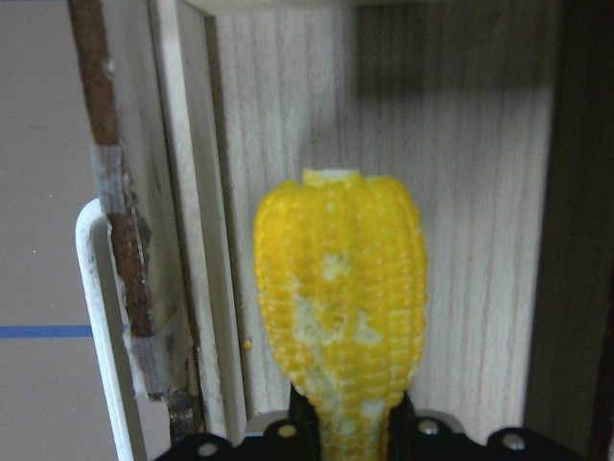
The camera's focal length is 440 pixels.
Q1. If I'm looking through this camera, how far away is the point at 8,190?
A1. 0.318 meters.

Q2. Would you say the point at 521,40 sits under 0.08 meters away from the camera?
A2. No.

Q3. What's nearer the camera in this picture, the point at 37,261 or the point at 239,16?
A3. The point at 239,16.

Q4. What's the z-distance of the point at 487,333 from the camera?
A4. 0.218 meters.

